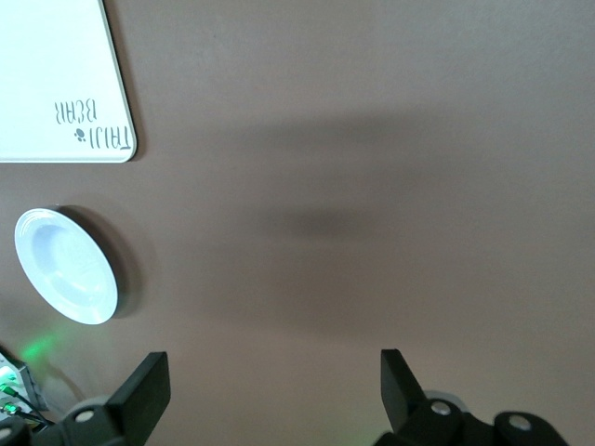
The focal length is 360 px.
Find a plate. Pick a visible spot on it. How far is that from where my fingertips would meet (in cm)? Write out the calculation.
Where the fingertips would meet: at (276, 355), depth ≈ 16.4 cm
Plate: at (64, 266), depth ≈ 64.0 cm
Ahead = object depth - fingertip depth = 64.0 - 16.4 = 47.6 cm
Right of the fingertips ≈ -41.1 cm
Down from the fingertips ≈ 1.5 cm
Straight-line distance = √(ahead² + right² + down²) = √(47.6² + (-41.1)² + 1.5²) = 62.9 cm
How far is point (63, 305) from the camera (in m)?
0.647
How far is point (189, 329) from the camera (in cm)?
59.7
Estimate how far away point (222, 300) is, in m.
0.543
